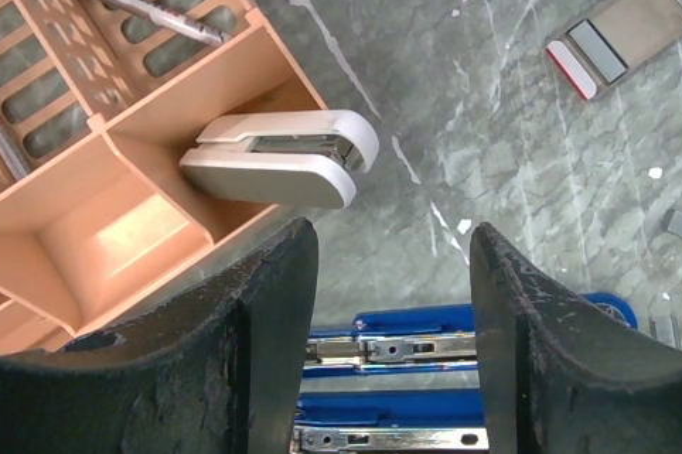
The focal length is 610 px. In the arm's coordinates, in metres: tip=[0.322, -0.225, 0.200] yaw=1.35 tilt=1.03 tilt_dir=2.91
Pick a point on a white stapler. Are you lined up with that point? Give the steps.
White stapler: at (287, 156)
Spot straight below the gripper: (399, 238)
Gap right in the image ~ -0.049 m
Gap up in the image ~ 0.034 m
Image right, in the arm's axes = (cos(yaw), sin(yaw)) = (cos(1.35), sin(1.35)) = (0.219, 0.976)
Image up, in the arm's axes = (-sin(yaw), cos(yaw)) = (-0.976, 0.219)
Move = gap right * image right + gap up * image up = -0.049 * (0.219, 0.976) + 0.034 * (-0.976, 0.219) = (-0.044, -0.040) m
New position = tip + move = (0.322, -0.225) + (-0.044, -0.040) = (0.278, -0.265) m
Length of the move = sqrt((-0.044)**2 + (-0.040)**2) = 0.059 m
Lined up (within 0.02 m)? 0.059 >= 0.02, so no
